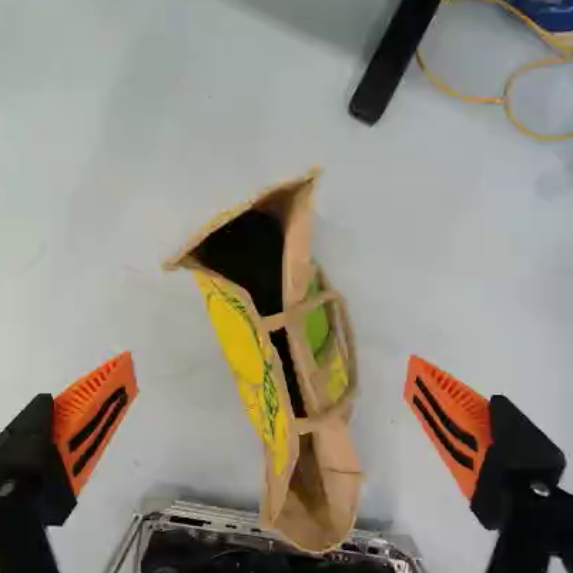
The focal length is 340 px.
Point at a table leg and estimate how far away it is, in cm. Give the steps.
Position in the image: (414, 27)
Endpoints: (392, 15), (425, 32)
Apparent size = √((425 − 392)² + (32 − 15)²) = 37 px
True size ≈ 6.7 cm
Distance from the camera = focal length × true size / apparent size = 340 × 6.7 / 37 = 61.6 cm
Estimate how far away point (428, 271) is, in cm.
68.5
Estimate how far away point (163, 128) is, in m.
0.663
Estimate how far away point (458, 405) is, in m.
0.136
